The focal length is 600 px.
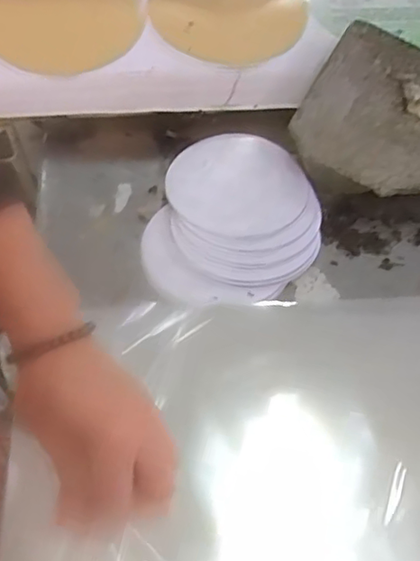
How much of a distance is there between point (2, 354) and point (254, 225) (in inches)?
23.84

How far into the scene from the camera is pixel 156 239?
1.591 feet

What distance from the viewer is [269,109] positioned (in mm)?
561

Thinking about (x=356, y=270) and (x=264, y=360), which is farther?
(x=356, y=270)

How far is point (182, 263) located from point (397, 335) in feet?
0.554

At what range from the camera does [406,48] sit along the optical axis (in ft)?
1.805

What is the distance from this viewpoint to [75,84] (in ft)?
1.798

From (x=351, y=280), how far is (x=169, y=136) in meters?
0.205

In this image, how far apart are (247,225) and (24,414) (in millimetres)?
245

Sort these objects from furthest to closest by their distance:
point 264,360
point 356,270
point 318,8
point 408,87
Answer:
point 318,8
point 408,87
point 356,270
point 264,360

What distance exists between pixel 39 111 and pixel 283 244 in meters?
0.253

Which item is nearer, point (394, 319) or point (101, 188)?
point (394, 319)

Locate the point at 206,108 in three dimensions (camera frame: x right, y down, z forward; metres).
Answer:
(-0.004, -0.154, 0.551)

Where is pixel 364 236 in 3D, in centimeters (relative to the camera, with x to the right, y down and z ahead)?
(12.7, -3.5, 50.2)

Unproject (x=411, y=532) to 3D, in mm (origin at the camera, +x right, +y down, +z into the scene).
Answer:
(128, 161, 376)

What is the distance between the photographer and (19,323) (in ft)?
1.019

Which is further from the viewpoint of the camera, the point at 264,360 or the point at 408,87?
the point at 408,87

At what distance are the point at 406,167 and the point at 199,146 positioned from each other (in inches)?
6.94

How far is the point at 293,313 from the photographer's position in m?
0.440

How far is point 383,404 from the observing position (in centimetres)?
41.1

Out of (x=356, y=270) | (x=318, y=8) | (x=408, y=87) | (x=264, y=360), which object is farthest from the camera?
(x=318, y=8)

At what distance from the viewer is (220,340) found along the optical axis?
1.407 ft

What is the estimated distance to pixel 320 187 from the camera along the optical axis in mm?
526
